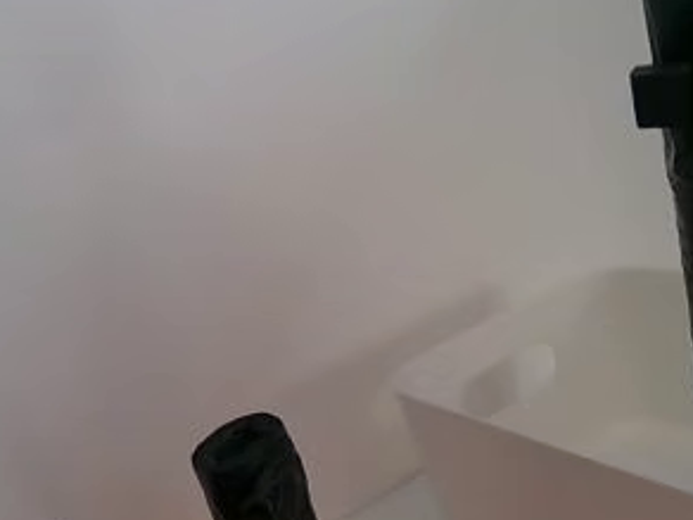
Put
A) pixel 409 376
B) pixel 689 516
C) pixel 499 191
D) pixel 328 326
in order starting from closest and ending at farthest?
1. pixel 689 516
2. pixel 409 376
3. pixel 328 326
4. pixel 499 191

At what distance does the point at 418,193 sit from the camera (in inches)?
25.25

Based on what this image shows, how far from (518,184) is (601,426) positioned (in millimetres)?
179

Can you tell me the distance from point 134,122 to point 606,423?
0.367 meters

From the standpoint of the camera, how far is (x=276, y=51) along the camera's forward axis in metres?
0.567

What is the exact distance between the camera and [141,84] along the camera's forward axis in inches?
20.43

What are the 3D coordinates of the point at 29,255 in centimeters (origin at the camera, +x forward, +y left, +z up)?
(49.0, 17.0, 0.3)

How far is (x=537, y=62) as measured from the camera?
2.266 feet

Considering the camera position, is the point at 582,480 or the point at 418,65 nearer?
the point at 582,480

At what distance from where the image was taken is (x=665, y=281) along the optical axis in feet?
1.964

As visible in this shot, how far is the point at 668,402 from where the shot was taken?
62.3cm

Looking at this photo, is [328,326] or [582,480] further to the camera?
[328,326]

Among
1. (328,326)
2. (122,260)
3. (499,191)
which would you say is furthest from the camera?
(499,191)

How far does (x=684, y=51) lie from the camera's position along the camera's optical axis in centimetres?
28.6

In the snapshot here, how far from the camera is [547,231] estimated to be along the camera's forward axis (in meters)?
0.716

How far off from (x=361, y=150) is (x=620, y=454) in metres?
0.258

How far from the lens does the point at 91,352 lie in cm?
51.6

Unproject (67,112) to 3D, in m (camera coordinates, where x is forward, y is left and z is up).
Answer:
(0.496, 0.149, 0.079)

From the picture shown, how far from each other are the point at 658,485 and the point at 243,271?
0.903 ft

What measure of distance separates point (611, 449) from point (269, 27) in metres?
0.347

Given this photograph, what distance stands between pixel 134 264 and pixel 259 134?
110 mm

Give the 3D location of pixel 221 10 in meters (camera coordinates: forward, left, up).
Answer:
(0.544, 0.072, 0.141)

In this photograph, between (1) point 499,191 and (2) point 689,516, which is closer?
(2) point 689,516
